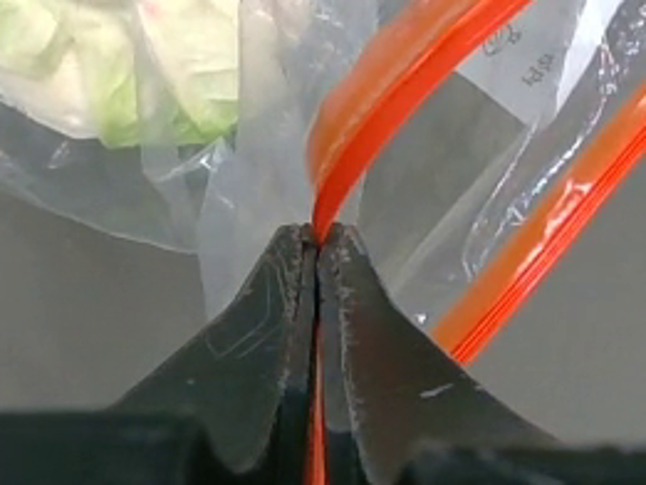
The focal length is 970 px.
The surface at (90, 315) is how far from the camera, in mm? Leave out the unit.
287
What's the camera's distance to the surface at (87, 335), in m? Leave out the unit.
0.286
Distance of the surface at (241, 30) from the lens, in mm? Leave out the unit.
246
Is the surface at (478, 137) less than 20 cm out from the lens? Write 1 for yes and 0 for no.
0
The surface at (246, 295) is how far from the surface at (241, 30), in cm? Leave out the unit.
14.5
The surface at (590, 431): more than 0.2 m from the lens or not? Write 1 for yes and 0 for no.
1
